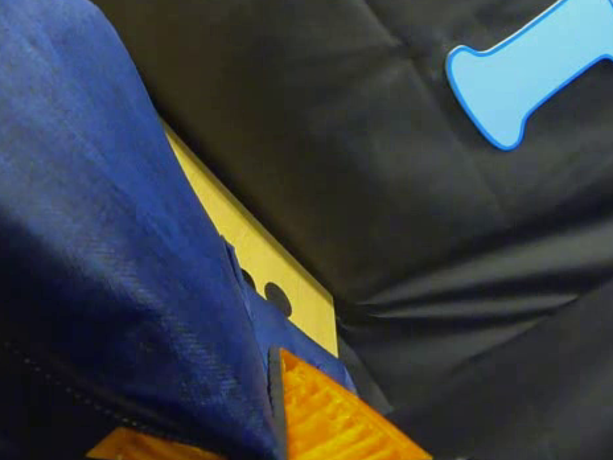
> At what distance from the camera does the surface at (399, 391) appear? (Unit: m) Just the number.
0.784
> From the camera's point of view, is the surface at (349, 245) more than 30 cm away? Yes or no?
Yes
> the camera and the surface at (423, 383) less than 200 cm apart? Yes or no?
Yes
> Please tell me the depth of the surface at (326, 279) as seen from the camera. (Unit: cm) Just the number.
65.0
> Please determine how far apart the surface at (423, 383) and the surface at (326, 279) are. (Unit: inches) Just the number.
13.9
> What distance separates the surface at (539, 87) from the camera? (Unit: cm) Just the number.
46.0
